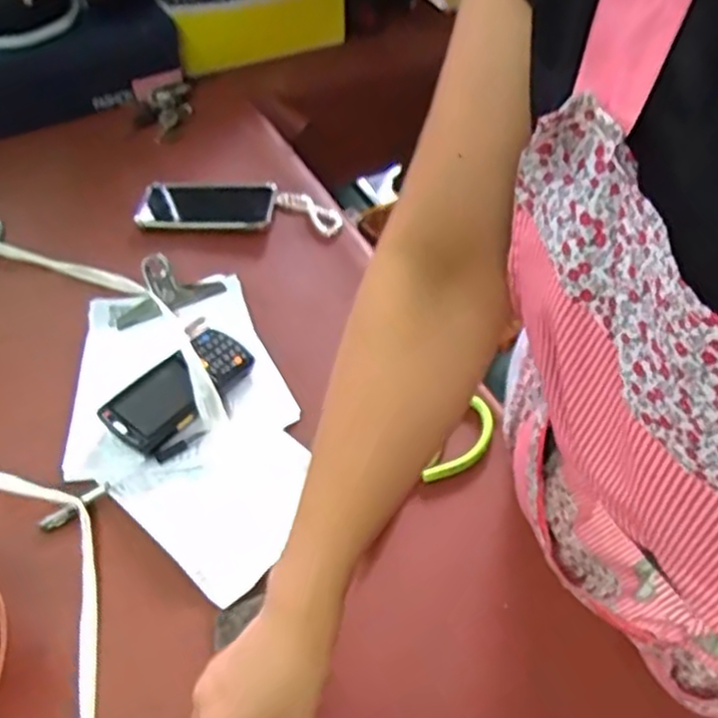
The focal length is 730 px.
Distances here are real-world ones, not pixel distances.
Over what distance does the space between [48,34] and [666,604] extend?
105.8 cm

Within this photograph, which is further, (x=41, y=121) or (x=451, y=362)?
(x=41, y=121)

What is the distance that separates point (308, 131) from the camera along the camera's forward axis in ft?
3.86

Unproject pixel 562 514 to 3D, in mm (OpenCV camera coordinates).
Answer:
(123, 94, 445)

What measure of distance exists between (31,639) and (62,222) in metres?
0.61

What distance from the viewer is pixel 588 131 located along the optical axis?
240mm

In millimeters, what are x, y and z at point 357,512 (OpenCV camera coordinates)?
(-1, 90, 429)

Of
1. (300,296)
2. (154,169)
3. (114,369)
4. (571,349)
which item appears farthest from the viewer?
(154,169)

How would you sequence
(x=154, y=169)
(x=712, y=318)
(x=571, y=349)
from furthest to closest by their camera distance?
(x=154, y=169) → (x=571, y=349) → (x=712, y=318)

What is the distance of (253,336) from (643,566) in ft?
1.60

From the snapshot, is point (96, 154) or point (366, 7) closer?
point (96, 154)

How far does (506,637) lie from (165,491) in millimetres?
316

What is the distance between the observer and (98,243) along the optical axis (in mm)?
1009

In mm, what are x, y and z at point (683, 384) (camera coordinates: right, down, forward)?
(94, 7, 212)

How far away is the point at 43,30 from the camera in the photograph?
1.01 meters

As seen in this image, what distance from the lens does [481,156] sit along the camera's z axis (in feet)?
1.07

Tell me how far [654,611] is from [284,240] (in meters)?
0.61

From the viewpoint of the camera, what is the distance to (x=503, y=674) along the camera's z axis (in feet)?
1.97

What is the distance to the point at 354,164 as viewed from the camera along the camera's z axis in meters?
1.28

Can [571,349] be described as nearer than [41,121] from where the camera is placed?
Yes

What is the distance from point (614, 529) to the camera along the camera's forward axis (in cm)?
40.3

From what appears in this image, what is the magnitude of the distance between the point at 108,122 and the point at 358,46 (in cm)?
45.8

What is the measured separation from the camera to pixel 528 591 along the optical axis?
0.63m
